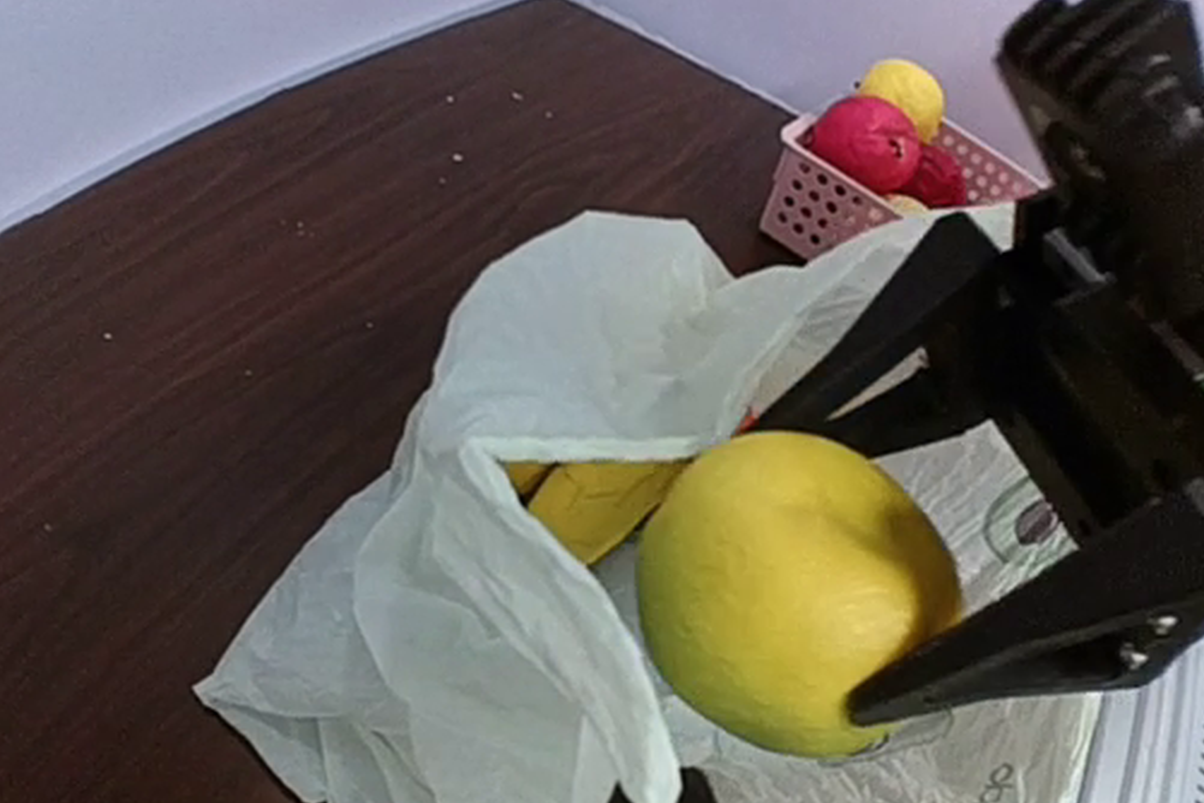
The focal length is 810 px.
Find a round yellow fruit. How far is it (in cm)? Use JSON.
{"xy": [789, 585], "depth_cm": 14.8}
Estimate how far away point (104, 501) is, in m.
0.321
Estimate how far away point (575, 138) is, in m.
0.623
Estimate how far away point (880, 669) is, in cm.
14.5
